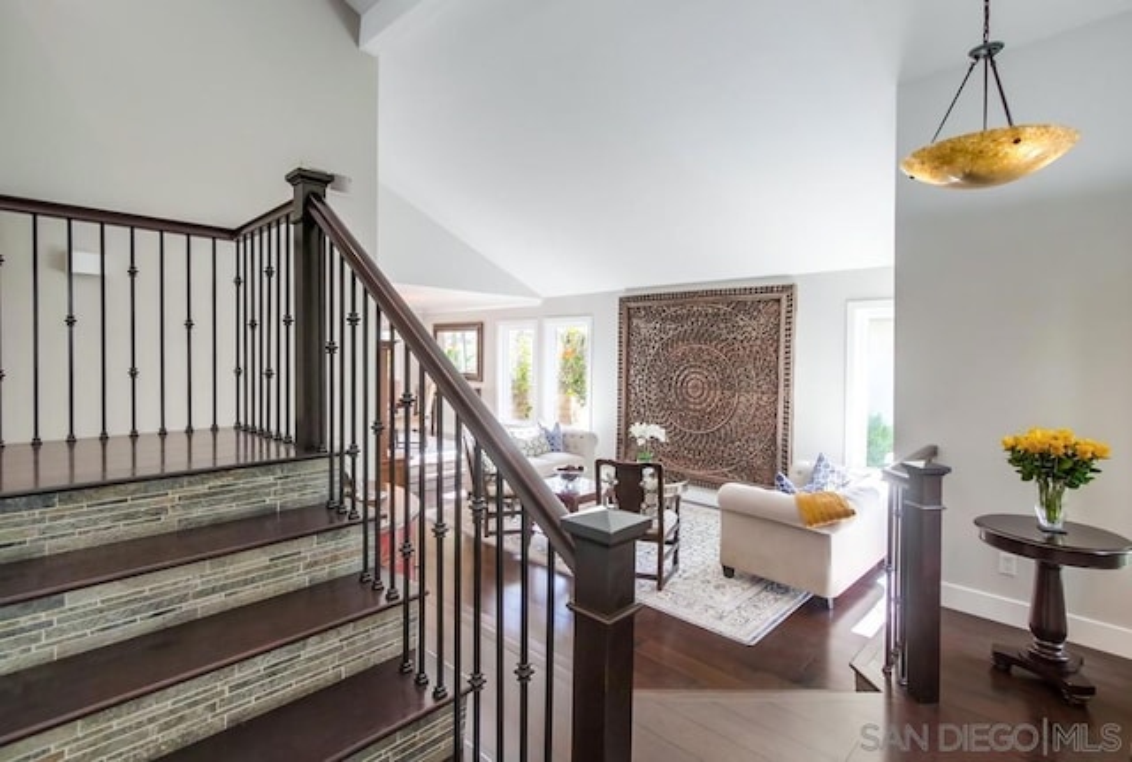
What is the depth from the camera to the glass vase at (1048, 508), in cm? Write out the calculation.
Edge pixels: (1050, 478), (1050, 532)
Physical span across the view ≈ 23.5 cm
Apparent span = 532 − 478 = 54 px
Focal length ≈ 550 px
Depth = focal length × physical span / apparent span = 550 × 23.5 / 54 = 239.4 cm
